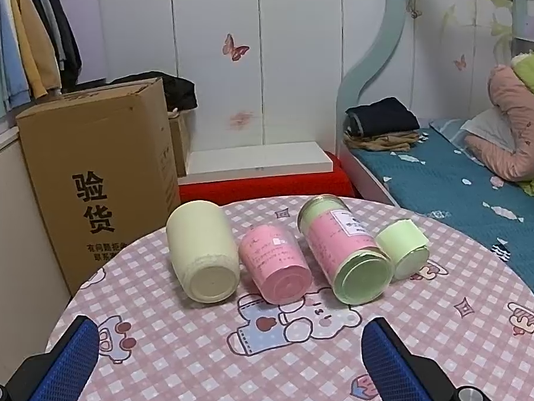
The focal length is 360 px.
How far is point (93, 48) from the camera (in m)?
1.45
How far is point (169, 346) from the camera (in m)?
0.34
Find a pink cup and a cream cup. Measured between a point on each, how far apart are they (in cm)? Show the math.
Pink cup: pixel (275, 268), depth ~ 35.4 cm
Cream cup: pixel (202, 253), depth ~ 36.5 cm
Difference across the image ~ 7.3 cm
Depth difference = 36.5 - 35.4 = 1.1 cm
Distance = sqrt(difference across the image**2 + depth difference**2) = sqrt(7.3**2 + 1.1**2) = 7.4 cm
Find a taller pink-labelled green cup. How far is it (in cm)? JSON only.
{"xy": [346, 250], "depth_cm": 34.9}
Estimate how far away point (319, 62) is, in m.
1.59
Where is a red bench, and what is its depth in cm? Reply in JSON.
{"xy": [266, 184], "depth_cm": 149.9}
